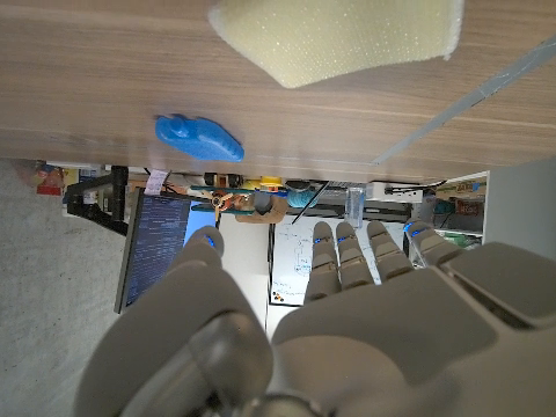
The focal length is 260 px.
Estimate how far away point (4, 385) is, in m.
1.024
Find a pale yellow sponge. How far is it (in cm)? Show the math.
Pixel: (311, 39)
Edge pixels: (229, 44), (455, 44)
Size in pixels = 455 - 229 = 226 px
True size ≈ 11.6 cm
Distance = focal length · true size / size in pixels = 260 · 11.6 / 226 = 13.3 cm
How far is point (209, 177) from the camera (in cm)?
96.1
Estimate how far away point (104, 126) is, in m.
0.384
